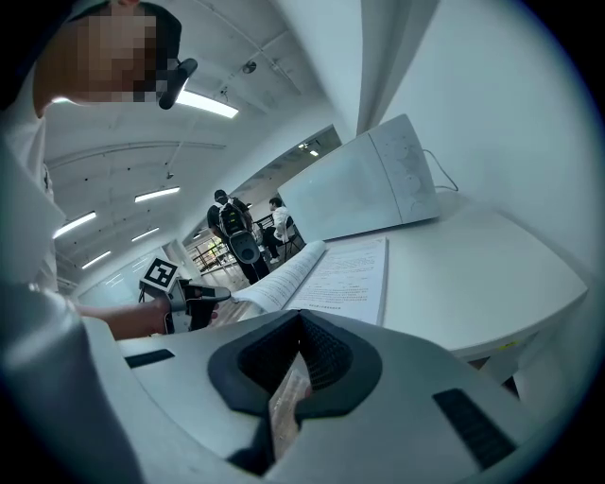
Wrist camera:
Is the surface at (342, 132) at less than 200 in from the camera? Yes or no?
Yes

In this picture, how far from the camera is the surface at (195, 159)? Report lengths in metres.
About 3.193 m

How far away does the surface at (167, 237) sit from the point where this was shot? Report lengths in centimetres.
About 452.6 cm

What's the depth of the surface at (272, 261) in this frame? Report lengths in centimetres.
About 303.6 cm

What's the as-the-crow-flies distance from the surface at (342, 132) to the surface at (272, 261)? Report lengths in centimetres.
About 305.0 cm

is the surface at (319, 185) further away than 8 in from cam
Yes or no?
Yes

